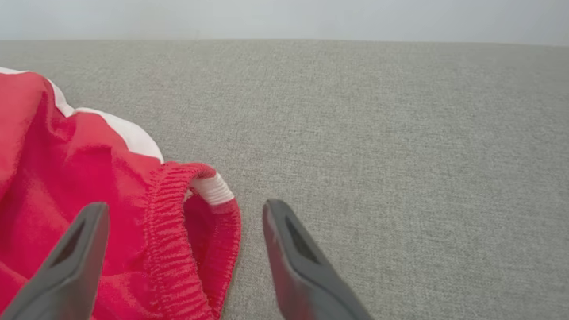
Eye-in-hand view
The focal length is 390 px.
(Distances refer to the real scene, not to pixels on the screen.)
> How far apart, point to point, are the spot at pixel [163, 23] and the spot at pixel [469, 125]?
~432 mm
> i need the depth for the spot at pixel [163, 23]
~543 mm
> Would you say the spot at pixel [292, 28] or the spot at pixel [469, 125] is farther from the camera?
The spot at pixel [292, 28]
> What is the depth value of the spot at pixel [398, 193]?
~214 mm
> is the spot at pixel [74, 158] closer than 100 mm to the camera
No
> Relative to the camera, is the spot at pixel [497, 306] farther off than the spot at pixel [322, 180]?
No
